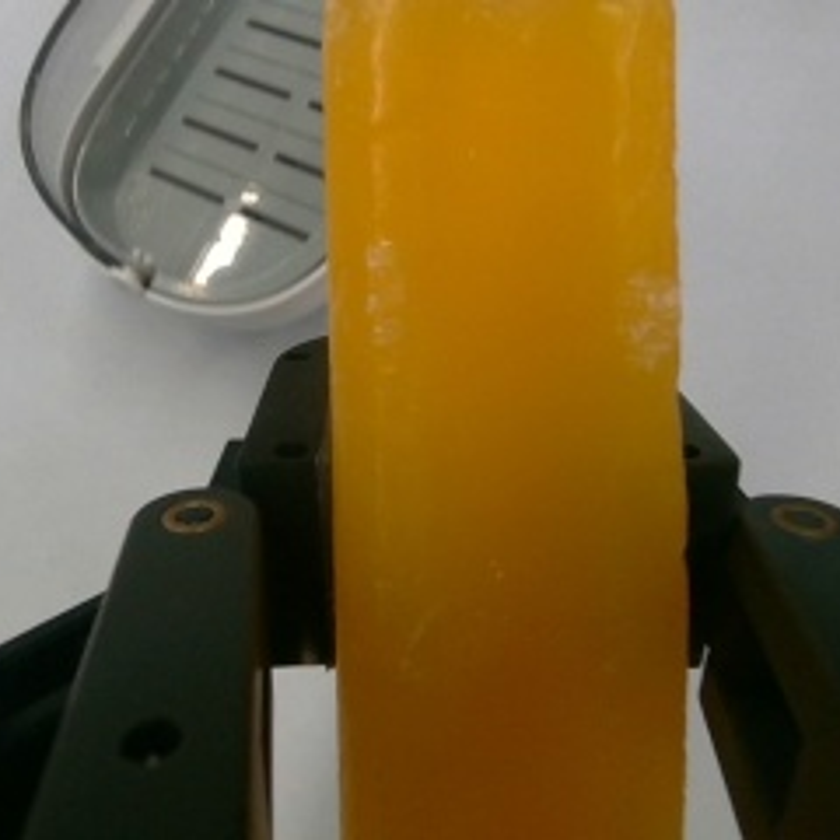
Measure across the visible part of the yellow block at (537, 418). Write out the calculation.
True size ~ 3.4 cm
Endpoints: (332, 423), (678, 416)
Apparent size = sqrt((678 - 332)**2 + (423 - 416)**2) = 346 px
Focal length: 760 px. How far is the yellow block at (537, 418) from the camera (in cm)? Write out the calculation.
Distance = focal length * true size / apparent size = 760 * 3.4 / 346 = 7.5 cm
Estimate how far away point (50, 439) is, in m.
0.219
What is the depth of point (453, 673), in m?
0.073
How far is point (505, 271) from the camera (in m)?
0.072
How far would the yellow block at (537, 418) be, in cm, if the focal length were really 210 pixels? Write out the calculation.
Distance = focal length * true size / apparent size = 210 * 3.4 / 346 = 2.1 cm
